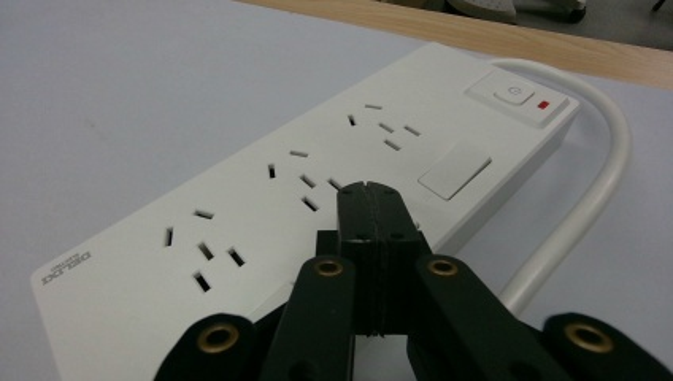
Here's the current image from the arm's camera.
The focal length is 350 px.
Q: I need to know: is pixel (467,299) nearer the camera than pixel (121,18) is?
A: Yes
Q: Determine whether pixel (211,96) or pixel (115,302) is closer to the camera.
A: pixel (115,302)
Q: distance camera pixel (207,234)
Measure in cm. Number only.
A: 11.8
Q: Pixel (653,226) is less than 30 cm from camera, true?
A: Yes
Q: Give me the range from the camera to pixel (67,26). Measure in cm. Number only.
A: 29.1
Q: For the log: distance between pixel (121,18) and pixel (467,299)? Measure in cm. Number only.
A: 35.8
